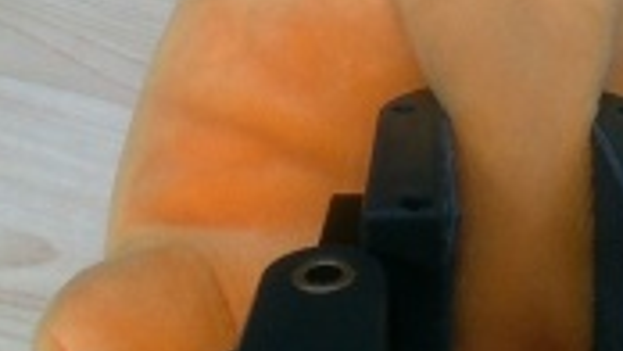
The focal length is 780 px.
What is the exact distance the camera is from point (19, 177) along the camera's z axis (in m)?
0.257

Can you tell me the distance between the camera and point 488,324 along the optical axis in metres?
0.094

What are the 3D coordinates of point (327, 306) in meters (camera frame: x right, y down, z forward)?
(0.002, 0.011, 0.069)

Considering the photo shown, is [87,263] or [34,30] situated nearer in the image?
[87,263]

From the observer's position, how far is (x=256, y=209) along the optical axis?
12.7cm

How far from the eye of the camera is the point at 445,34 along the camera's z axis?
106mm

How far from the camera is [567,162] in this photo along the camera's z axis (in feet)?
0.306

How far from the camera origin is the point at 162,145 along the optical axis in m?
0.132

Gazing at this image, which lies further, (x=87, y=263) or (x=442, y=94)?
(x=87, y=263)

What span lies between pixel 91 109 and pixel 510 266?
199 mm

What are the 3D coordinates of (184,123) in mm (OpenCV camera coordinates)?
(-20, -9, 130)

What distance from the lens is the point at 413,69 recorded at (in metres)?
0.118

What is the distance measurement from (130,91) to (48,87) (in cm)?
2.7

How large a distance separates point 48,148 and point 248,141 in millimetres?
151

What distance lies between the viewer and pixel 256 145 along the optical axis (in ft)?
0.417

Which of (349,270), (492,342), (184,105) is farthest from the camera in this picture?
(184,105)

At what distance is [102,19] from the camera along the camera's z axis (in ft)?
0.921

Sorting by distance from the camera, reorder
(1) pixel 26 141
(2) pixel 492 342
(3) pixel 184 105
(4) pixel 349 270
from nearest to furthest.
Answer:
1. (4) pixel 349 270
2. (2) pixel 492 342
3. (3) pixel 184 105
4. (1) pixel 26 141

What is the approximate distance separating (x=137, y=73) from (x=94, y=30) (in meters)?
0.025

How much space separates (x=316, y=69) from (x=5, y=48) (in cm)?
18.9

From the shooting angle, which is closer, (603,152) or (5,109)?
(603,152)

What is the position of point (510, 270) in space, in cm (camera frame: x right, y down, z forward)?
(2.4, 1.2, 9.3)
